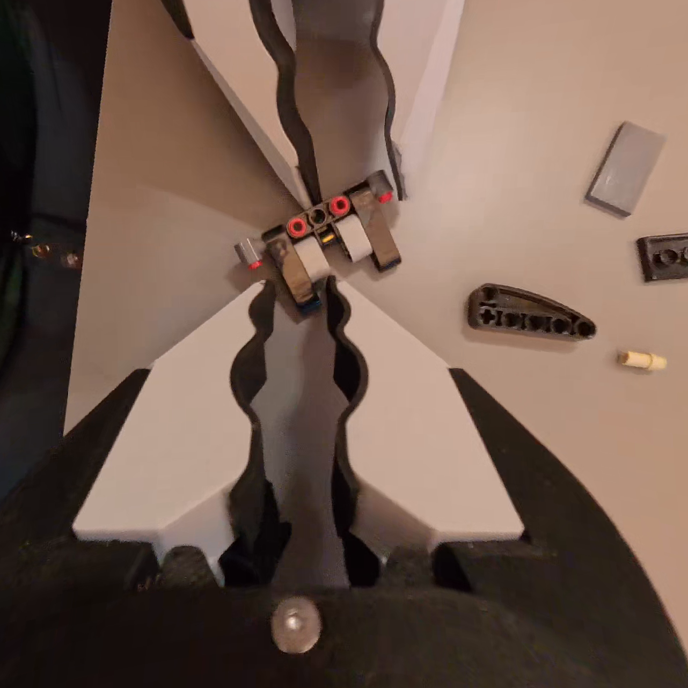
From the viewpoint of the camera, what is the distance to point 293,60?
125 mm

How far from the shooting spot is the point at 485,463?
0.254 ft

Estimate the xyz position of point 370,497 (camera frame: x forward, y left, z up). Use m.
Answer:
(0.071, -0.003, -0.024)

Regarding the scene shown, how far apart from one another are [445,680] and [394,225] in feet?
0.451

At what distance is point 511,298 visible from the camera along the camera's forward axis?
0.156 meters

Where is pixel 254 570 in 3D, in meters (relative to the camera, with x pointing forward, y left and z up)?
(0.146, 0.031, -0.075)

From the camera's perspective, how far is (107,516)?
63 millimetres

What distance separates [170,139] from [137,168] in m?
0.017

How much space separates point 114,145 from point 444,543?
0.174 m

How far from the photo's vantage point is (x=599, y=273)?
16.3 centimetres

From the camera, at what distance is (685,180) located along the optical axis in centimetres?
16.7

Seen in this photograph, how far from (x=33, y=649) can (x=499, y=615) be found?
0.053 m

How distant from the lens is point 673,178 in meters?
0.167

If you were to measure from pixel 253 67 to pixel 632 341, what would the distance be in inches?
6.02

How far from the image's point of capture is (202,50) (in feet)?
0.377

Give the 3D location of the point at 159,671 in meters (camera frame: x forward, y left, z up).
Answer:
(0.045, 0.020, -0.034)

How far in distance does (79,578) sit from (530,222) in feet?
0.546

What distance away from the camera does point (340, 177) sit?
0.160 meters
